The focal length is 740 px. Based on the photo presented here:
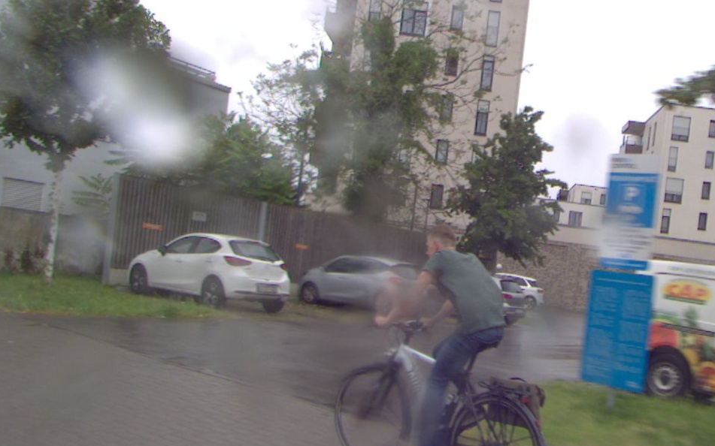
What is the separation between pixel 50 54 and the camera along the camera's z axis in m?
14.3

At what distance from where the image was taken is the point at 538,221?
25654mm

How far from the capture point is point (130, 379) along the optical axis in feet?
26.3

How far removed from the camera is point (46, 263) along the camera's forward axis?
1882cm

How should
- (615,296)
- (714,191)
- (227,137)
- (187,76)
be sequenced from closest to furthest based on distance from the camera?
(615,296) → (227,137) → (187,76) → (714,191)

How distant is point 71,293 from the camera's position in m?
15.2

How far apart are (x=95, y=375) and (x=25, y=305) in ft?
17.8

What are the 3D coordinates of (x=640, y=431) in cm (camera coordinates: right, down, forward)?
(277, 197, 680)

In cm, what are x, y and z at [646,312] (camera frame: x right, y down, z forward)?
(300, 89, 730)

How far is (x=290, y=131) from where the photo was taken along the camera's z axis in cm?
2392

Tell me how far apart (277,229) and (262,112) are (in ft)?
19.0

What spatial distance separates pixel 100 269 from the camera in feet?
64.8

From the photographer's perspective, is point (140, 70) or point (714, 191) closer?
point (140, 70)

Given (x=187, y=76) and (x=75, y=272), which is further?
(x=187, y=76)

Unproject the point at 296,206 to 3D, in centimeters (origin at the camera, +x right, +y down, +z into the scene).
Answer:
(-196, -51, 2642)

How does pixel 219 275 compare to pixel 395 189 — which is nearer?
pixel 219 275

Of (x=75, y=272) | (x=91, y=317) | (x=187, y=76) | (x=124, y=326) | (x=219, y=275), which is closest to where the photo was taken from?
(x=124, y=326)

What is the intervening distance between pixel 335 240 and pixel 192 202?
5100 mm

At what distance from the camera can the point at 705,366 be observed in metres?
8.54

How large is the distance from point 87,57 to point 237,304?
20.0 ft

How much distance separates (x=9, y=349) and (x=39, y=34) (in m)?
6.97

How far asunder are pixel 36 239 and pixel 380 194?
38.5ft

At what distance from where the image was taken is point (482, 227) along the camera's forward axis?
78.0ft
